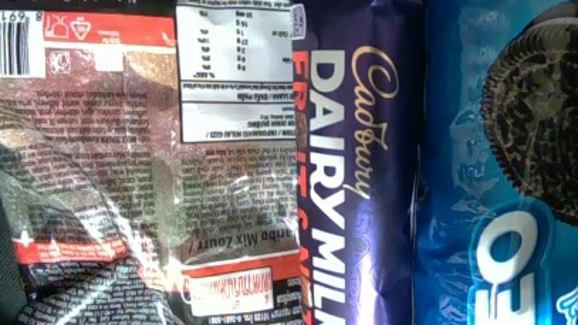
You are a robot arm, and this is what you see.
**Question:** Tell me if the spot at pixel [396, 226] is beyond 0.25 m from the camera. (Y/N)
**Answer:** N

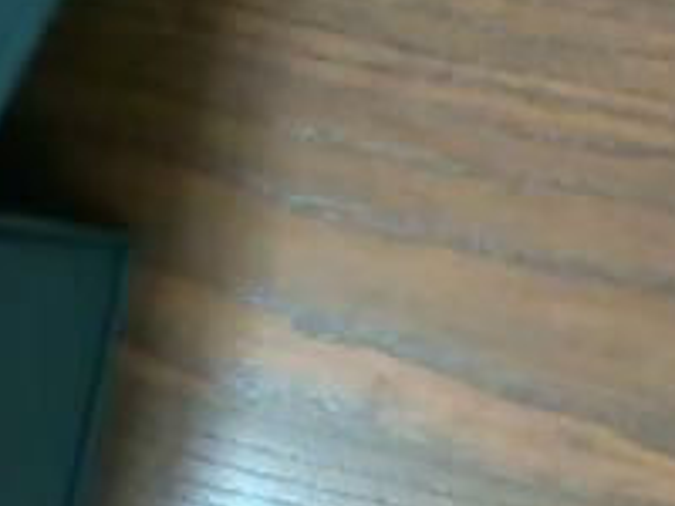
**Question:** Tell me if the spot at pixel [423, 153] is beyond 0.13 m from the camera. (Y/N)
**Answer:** Y

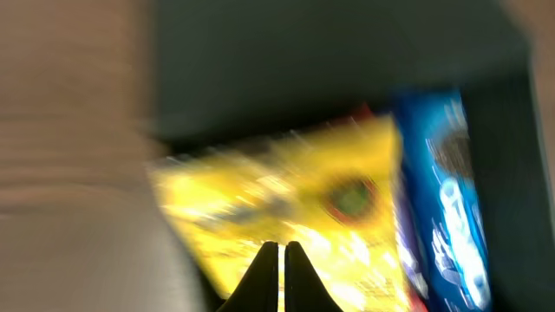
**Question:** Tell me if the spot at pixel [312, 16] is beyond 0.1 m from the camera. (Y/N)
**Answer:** Y

